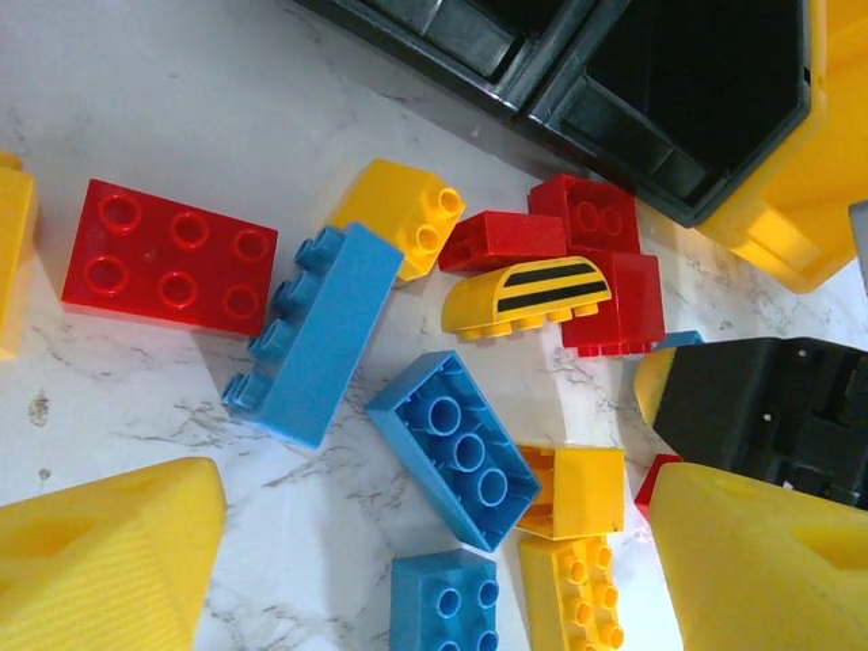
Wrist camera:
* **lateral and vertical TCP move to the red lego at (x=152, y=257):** 7 centimetres left; 2 centimetres up
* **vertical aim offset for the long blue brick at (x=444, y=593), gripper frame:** 8 centimetres down
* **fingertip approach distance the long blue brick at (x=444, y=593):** 3 centimetres
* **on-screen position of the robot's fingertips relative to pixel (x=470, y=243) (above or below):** below
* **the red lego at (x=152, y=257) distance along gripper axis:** 6 centimetres
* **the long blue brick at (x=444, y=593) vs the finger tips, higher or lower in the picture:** lower
